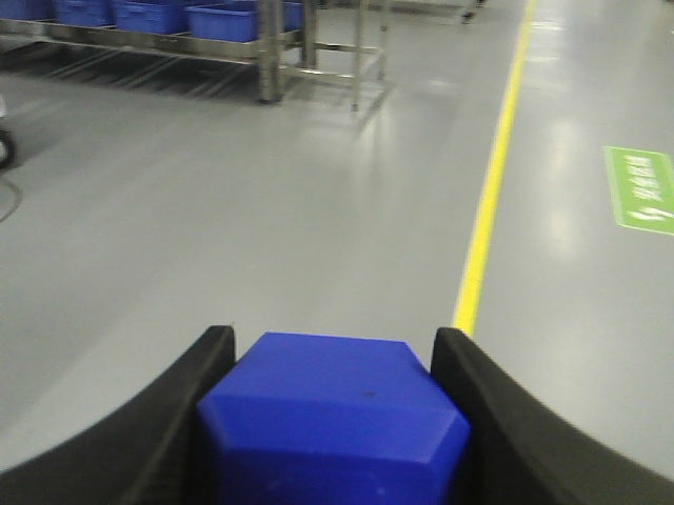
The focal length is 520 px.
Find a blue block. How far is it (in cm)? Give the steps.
Location: (319, 420)
Edges: (199, 419), (464, 419)
Span in pixels = 464 − 199 = 265 px
Actual span ≈ 4.7 cm
Depth = focal length × actual span ÷ span in pixels = 520 × 4.7 ÷ 265 = 9.2 cm
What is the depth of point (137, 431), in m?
0.080
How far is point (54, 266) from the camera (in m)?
1.761
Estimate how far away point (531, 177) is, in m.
2.330
